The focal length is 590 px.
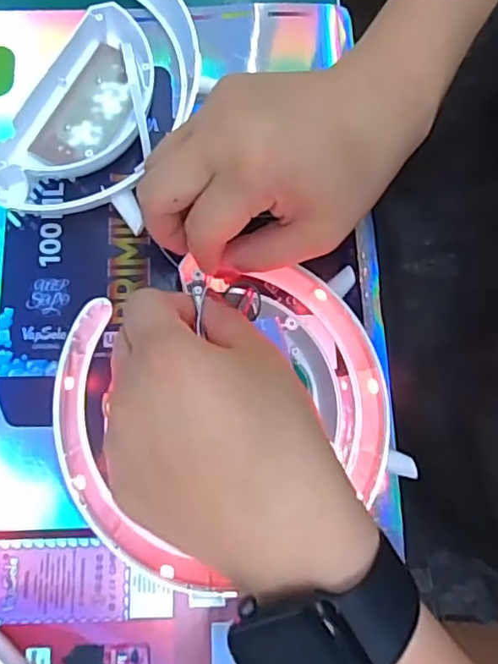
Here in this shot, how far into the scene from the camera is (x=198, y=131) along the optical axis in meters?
0.24

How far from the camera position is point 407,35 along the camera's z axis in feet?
0.84

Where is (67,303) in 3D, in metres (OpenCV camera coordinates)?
(-0.099, -0.018, 0.314)

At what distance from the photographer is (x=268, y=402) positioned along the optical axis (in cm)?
22.3

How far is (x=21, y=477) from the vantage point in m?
0.30

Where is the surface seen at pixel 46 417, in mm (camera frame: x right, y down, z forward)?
(-105, 40, 310)

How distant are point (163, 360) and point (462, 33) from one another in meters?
0.19

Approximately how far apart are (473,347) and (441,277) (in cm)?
3.5

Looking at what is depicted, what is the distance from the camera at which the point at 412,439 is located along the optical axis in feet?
1.08

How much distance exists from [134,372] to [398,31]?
0.19 metres

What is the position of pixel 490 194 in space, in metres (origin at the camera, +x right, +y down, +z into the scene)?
(0.107, -0.065, 0.271)

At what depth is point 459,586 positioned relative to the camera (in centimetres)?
48.2

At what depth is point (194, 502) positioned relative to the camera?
0.22 meters

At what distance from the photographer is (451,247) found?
290 mm

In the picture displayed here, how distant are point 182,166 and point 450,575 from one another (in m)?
0.37

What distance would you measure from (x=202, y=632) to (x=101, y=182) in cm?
22.8

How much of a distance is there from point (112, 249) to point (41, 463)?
0.11 metres

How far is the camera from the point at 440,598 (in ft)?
1.60
